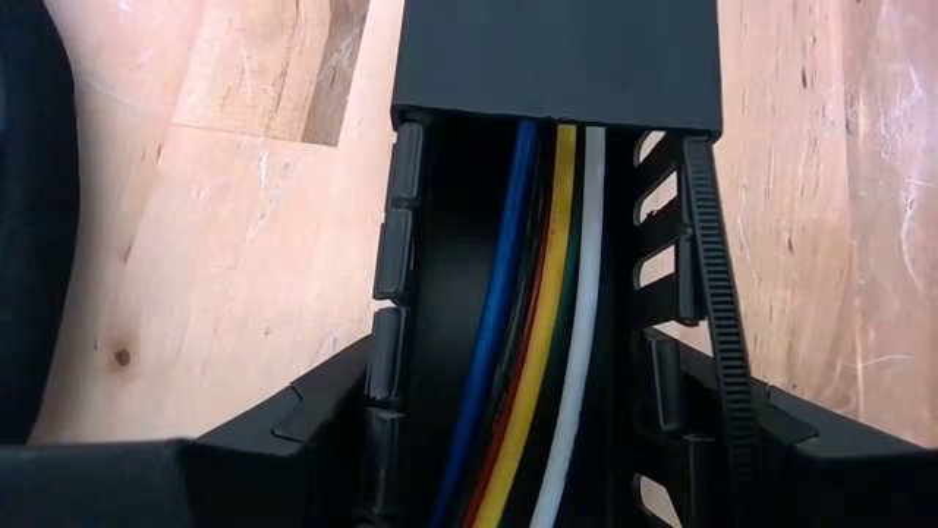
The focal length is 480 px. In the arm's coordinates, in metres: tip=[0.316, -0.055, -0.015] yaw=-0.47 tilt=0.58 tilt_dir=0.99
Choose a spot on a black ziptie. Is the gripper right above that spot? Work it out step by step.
Black ziptie: at (740, 424)
Where the gripper would land: (517, 351)
Offset right in the picture ≈ 0.024 m
Offset up in the picture ≈ -0.012 m
Picture right, in the arm's axes = (cos(yaw), sin(yaw)) = (cos(-0.47), sin(-0.47)) = (0.892, -0.453)
Picture up, in the arm's axes = (-sin(yaw), cos(yaw)) = (0.453, 0.892)
Move = offset right * picture right + offset up * picture up = 0.024 * (0.892, -0.453) + (-0.012) * (0.453, 0.892) = (0.016, -0.022) m
New position = tip + move = (0.316, -0.055) + (0.016, -0.022) = (0.332, -0.077) m
Length of the move = sqrt(0.016^2 + (-0.022)^2) = 0.027 m
Lined up (within 0.02 m)? 0.027 >= 0.02, so no
